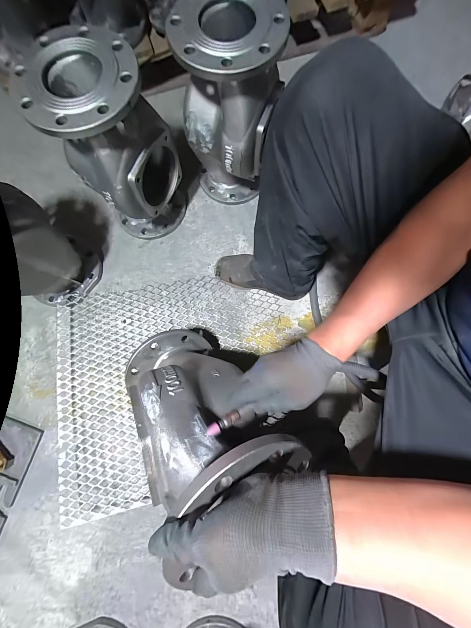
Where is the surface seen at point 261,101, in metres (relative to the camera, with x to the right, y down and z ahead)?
(0.052, -0.421, 0.487)

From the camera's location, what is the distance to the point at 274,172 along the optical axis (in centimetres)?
36.5

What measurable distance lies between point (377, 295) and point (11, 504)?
0.936m

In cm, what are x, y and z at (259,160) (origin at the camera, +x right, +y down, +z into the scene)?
(5.9, -37.9, 60.7)

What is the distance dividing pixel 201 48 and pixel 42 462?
966 mm

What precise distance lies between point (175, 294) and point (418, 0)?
1304mm

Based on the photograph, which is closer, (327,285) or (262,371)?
(262,371)

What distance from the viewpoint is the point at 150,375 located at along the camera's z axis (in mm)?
399

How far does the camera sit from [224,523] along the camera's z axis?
0.210 metres

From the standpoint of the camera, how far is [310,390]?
1.067 ft

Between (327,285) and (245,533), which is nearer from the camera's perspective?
(245,533)

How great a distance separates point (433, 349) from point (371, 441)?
44.2 centimetres

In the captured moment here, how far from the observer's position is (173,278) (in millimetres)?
727

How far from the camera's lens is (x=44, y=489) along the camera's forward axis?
0.625m

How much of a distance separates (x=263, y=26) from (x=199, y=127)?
0.201 m

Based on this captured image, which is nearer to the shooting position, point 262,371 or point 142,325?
point 262,371

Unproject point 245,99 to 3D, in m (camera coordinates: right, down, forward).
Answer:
(0.020, -0.408, 0.468)

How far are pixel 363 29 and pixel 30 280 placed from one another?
1302 millimetres

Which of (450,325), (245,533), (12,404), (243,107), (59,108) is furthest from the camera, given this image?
(12,404)

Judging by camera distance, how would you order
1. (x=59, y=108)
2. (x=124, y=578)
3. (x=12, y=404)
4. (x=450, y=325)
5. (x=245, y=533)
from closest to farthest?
(x=245, y=533)
(x=450, y=325)
(x=59, y=108)
(x=124, y=578)
(x=12, y=404)

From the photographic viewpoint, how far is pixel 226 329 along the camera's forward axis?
27.37 inches

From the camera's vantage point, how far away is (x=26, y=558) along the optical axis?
0.599 meters

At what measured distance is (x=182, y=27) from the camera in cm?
41.5
